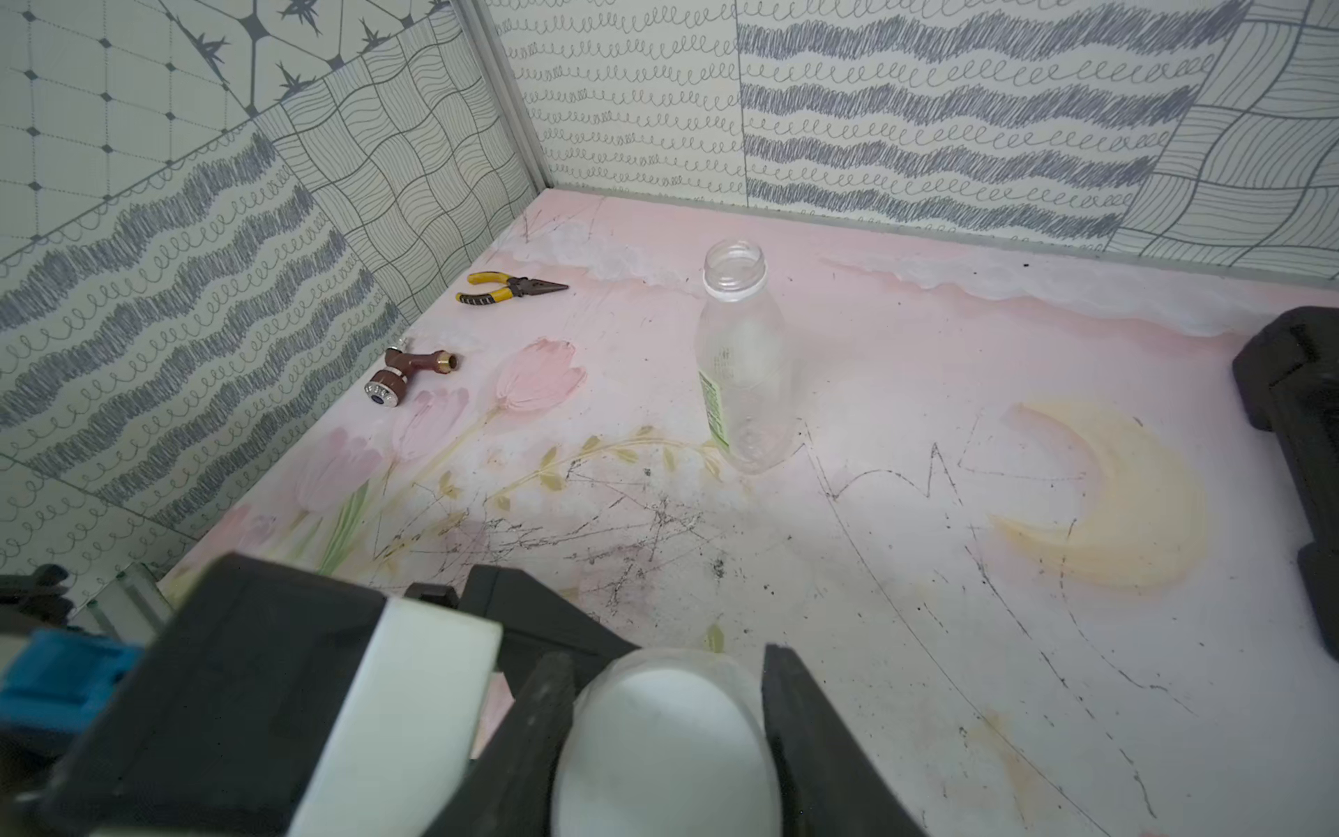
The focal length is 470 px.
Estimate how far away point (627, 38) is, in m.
0.60
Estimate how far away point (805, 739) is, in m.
0.07
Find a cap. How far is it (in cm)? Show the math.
Pixel: (665, 753)
Edge pixels: (565, 742), (767, 742)
Size in pixels = 767 - 565 = 202 px
Actual size ≈ 3.5 cm
Distance from the camera = focal length * actual size / size in pixels = 470 * 3.5 / 202 = 8.1 cm
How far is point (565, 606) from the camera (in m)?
0.16
